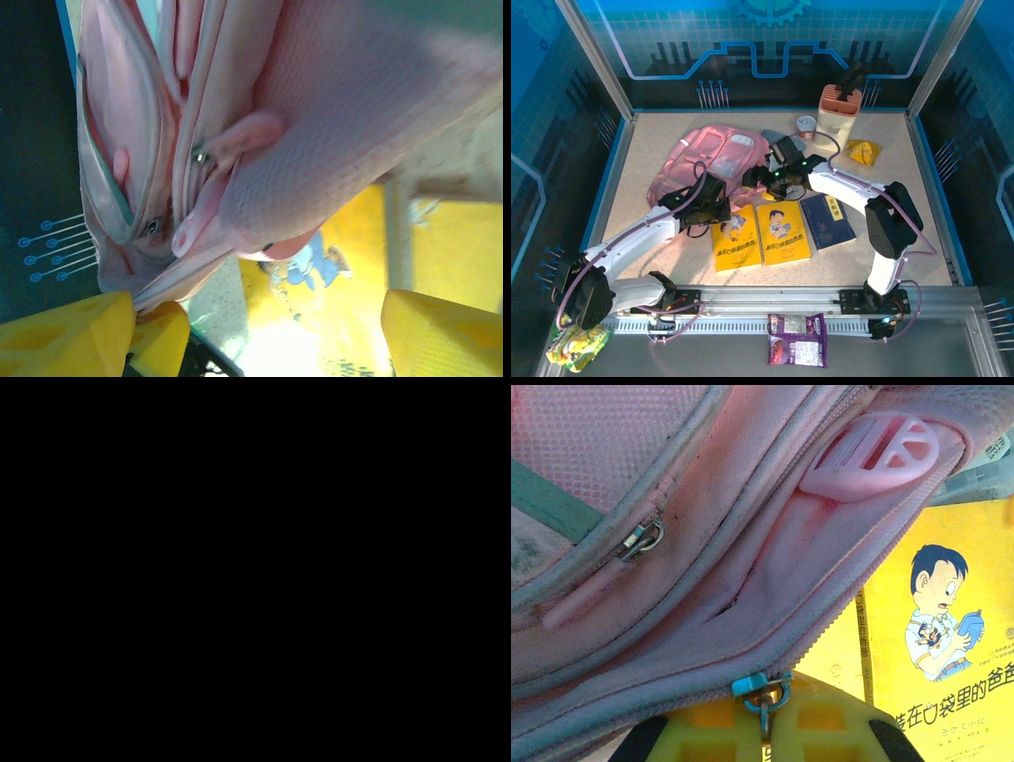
distance from pixel (902, 734) to the blue zip slider at (761, 686) (cm) = 3
distance between pixel (720, 696) and pixel (943, 694) (cm) = 22
pixel (977, 583) ↔ pixel (843, 652) distance (cm) = 12
